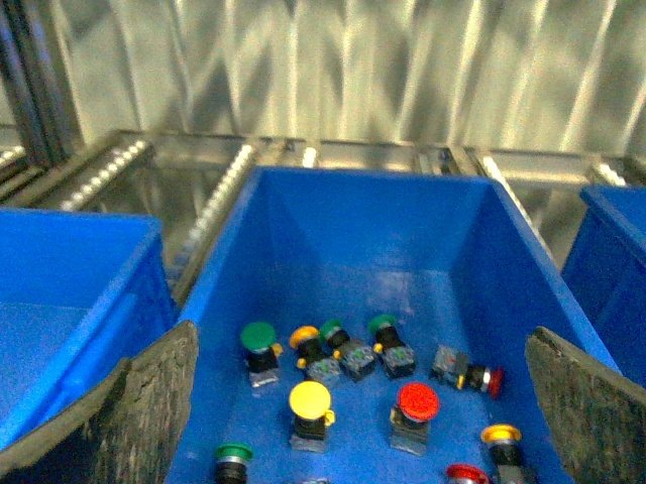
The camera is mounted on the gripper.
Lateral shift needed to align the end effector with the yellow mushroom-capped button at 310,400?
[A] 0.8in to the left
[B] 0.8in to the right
[A]

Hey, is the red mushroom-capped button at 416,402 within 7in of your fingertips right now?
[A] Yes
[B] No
[B]

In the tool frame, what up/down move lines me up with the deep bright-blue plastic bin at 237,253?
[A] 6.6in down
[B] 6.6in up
[A]

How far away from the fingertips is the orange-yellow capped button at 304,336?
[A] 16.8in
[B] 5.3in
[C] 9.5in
[A]

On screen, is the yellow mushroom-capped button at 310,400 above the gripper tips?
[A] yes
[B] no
[B]

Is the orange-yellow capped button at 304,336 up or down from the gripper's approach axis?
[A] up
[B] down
[B]

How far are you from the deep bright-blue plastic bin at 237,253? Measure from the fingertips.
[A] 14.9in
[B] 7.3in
[A]

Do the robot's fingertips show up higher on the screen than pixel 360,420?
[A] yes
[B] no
[A]

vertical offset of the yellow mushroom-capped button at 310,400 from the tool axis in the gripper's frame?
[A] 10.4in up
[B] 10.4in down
[B]

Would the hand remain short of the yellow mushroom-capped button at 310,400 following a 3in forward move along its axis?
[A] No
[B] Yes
[B]

